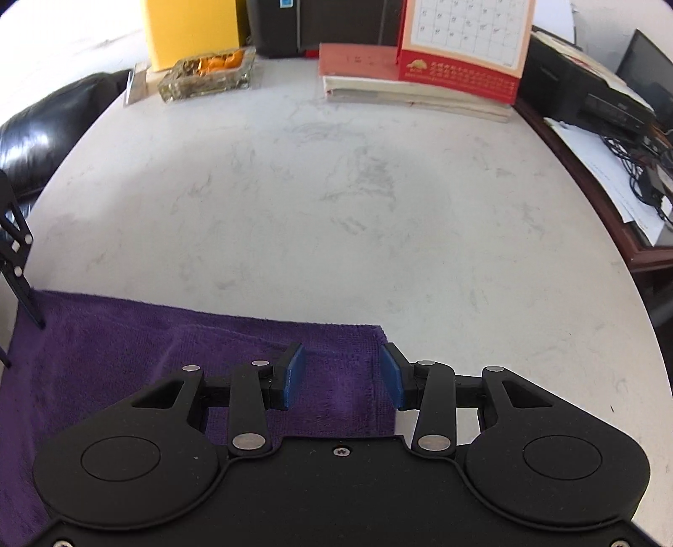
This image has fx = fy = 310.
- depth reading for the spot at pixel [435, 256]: 8.6 inches
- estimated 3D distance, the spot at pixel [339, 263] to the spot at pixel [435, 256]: 2.7 inches
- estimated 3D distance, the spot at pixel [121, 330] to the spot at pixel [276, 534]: 7.5 inches
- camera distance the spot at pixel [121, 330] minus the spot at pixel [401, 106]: -7.0 inches
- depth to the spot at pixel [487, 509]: 1.5 inches
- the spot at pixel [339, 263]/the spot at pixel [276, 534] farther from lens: The spot at pixel [339, 263]
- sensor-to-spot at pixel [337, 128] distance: 12.0 inches
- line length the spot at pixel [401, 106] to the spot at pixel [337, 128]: 4.1 inches
